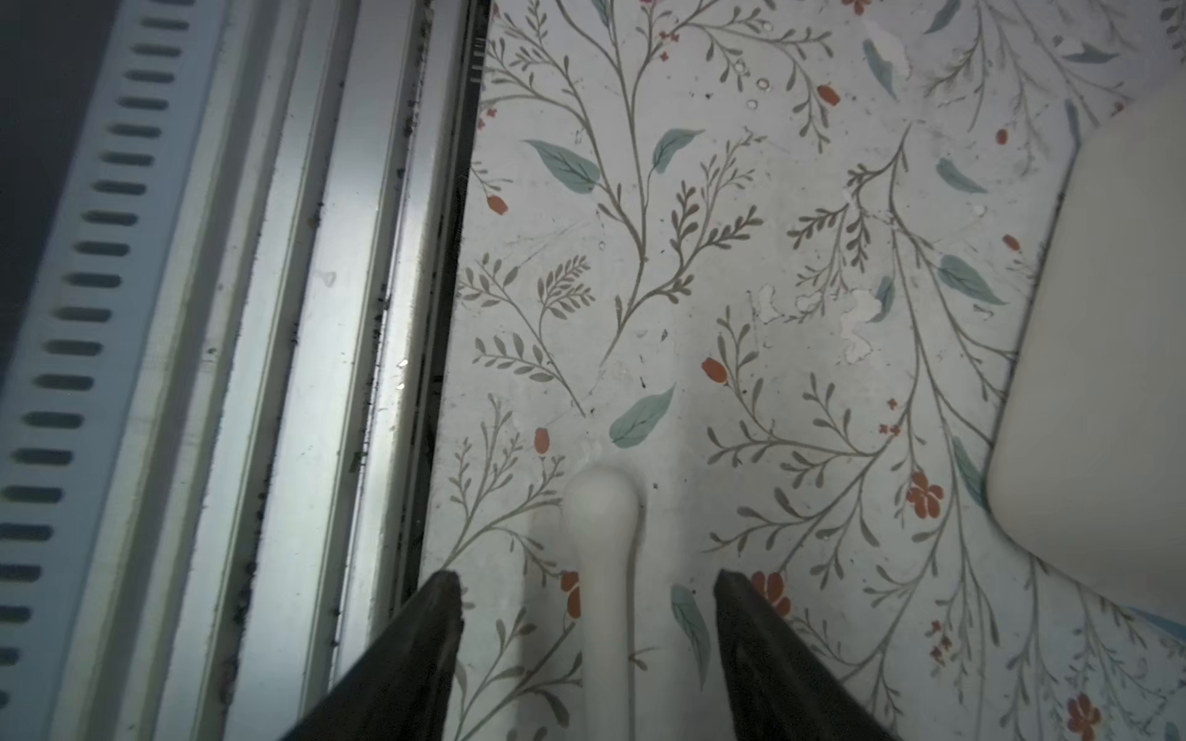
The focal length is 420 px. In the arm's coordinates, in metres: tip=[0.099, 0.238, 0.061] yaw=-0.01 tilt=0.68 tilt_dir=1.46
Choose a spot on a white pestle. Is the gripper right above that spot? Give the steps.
White pestle: pixel (599, 495)
Where the gripper would land: (575, 561)
Error right in the picture ≈ 0.007 m
Error up in the picture ≈ 0.018 m
Picture right, in the arm's axes = (cos(yaw), sin(yaw)) = (cos(-0.01), sin(-0.01)) = (1.000, -0.010)
Picture up, in the arm's axes = (-sin(yaw), cos(yaw)) = (0.010, 1.000)
Move = error right · picture right + error up · picture up = 0.007 · (1.000, -0.010) + 0.018 · (0.010, 1.000) = (0.007, 0.018) m
Target = tip + move = (0.099, 0.238) + (0.007, 0.018) = (0.106, 0.256) m
Length of the move = √(0.007² + 0.018²) = 0.019 m
Lined up (within 0.02 m)? 0.019 < 0.02, so yes
